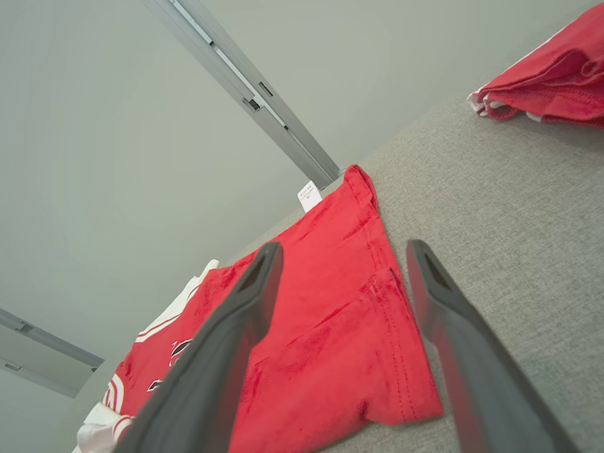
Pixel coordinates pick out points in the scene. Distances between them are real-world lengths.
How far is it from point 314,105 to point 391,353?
60.9 cm

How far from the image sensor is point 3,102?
655mm

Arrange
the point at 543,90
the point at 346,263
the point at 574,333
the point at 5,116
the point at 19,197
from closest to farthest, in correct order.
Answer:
1. the point at 574,333
2. the point at 543,90
3. the point at 346,263
4. the point at 5,116
5. the point at 19,197

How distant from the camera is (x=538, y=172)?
0.599 feet

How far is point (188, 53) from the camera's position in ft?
2.035

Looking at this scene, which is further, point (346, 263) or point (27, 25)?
point (27, 25)

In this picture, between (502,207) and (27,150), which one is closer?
(502,207)

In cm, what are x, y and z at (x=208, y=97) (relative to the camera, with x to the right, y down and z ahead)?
(-19.3, -27.0, 66.5)

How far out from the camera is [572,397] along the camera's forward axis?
10.9cm

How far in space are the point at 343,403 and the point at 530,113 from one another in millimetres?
220

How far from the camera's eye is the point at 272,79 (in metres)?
0.653

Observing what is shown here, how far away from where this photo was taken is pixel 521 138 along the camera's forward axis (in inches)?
8.37

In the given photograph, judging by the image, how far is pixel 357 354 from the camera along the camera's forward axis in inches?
7.23

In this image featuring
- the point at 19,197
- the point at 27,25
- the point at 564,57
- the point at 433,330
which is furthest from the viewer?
the point at 19,197

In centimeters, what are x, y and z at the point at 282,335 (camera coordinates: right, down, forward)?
(-1.5, 8.5, 24.5)

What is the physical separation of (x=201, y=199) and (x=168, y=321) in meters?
0.406

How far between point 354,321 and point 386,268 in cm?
4.2

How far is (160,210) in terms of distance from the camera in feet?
2.642

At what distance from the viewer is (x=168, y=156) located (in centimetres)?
73.3

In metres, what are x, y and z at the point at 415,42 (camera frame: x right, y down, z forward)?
(0.227, -0.371, 0.599)

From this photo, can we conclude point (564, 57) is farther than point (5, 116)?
No

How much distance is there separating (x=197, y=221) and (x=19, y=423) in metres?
0.796

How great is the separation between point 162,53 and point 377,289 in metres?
0.645
